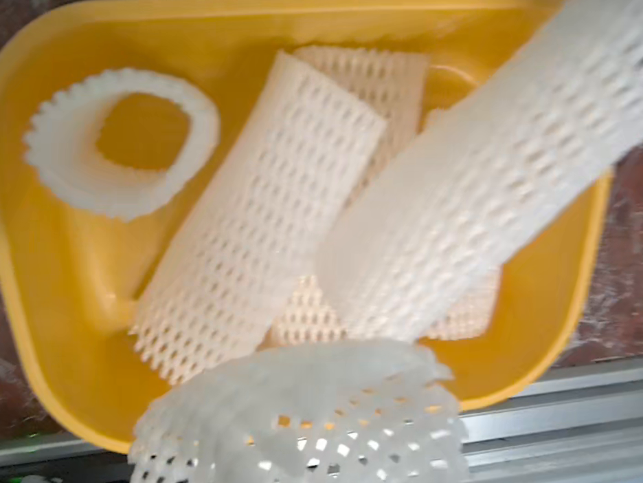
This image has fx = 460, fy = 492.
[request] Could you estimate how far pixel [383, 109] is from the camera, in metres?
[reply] Around 0.216 metres.
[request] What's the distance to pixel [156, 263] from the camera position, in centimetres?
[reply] Around 22.7 centimetres.
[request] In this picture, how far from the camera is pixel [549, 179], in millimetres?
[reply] About 162 millimetres.
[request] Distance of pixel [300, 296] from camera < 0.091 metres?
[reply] No.
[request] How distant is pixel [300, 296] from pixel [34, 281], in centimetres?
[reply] Straight line: 11.5 centimetres.
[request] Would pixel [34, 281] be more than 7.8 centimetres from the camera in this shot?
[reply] Yes.
